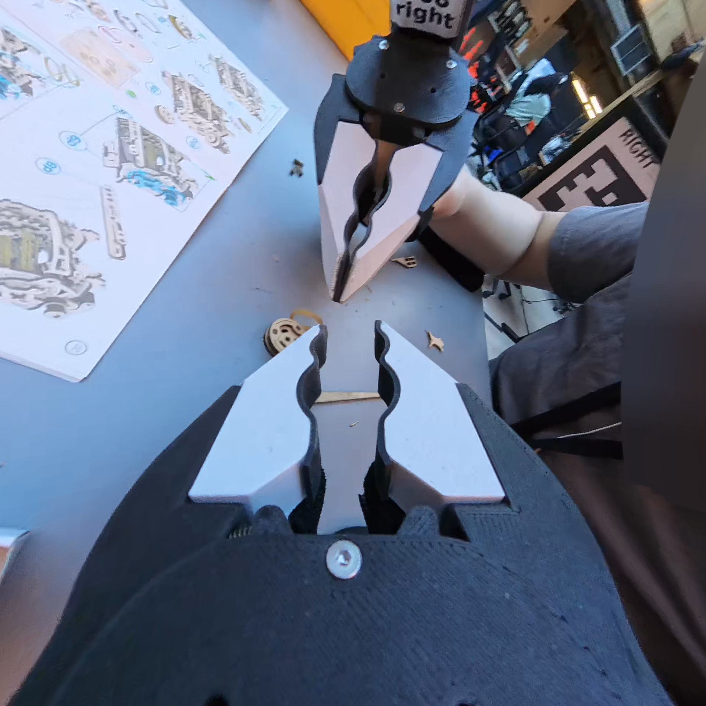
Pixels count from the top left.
**Question:** The grey table at (214, 313) closer than the thin wooden stick at (345, 397)?
**Answer:** Yes.

**Question:** How far are the grey table at (214, 313) and pixel (686, 592) from each other, in meters? Tell me briefly.
**Answer:** Somewhere around 0.353 m.

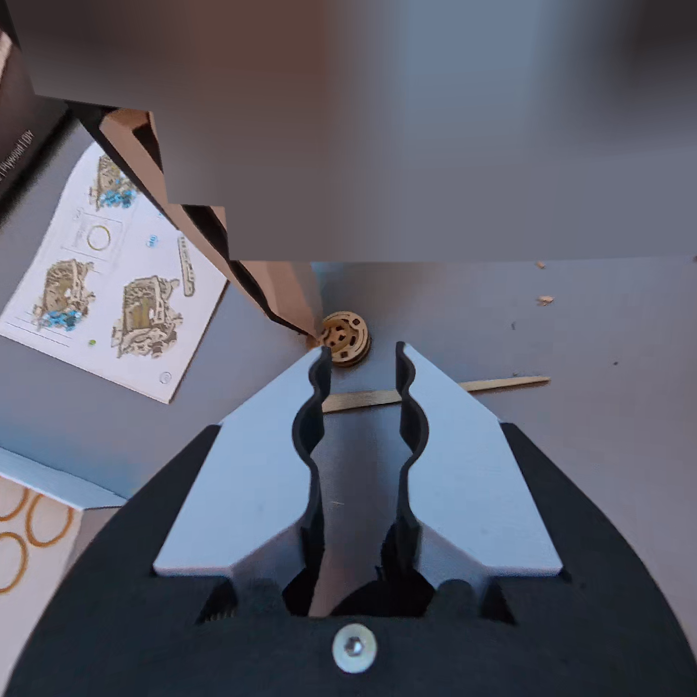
**Question:** Pixel (480, 550) closer than the flat wooden strip at (504, 383)?
**Answer:** Yes.

**Question:** How far are the flat wooden strip at (504, 383) and pixel (489, 393) from each other, in meters? Tell me briefly.
**Answer:** Somewhere around 0.008 m.

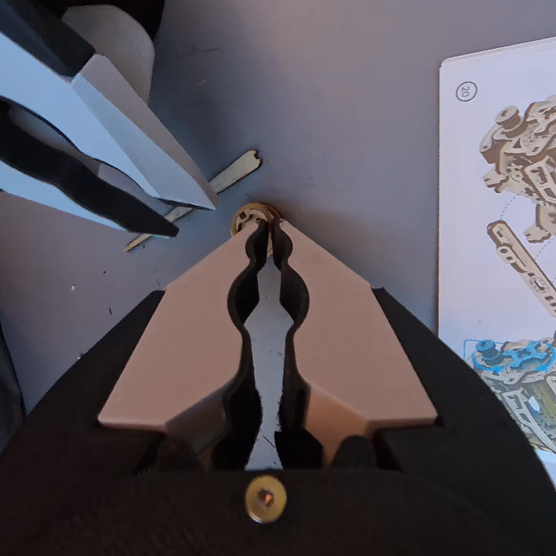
**Question:** Pixel (550, 37) closer than pixel (135, 10)?
**Answer:** Yes.

**Question:** How far are pixel (302, 434) and pixel (502, 309) from each other, in meters? Tell me briefly.
**Answer:** Somewhere around 0.115 m.

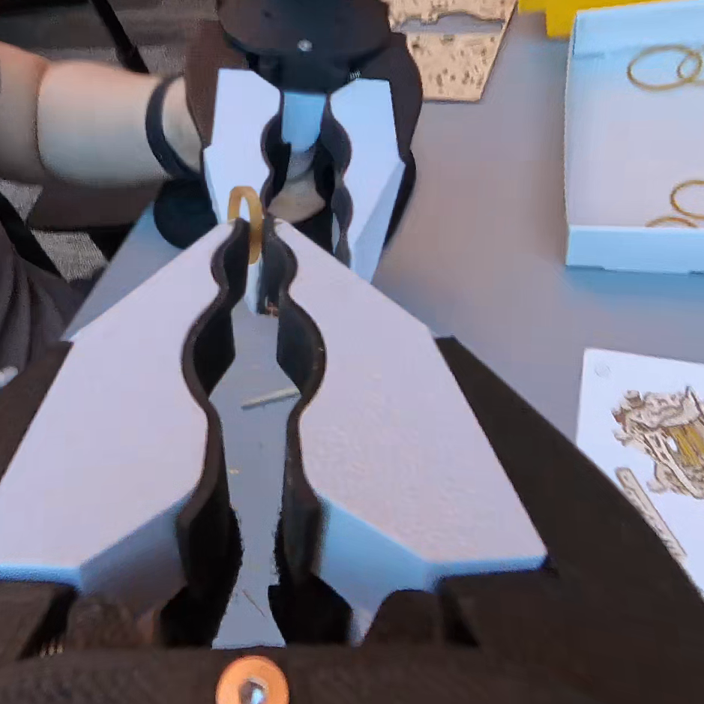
**Question:** Pixel (185, 617) closer than pixel (163, 53)?
**Answer:** Yes.

**Question:** How far are pixel (185, 617) and pixel (573, 19) from each other, in meters? Tell me briefly.
**Answer:** Somewhere around 0.424 m.

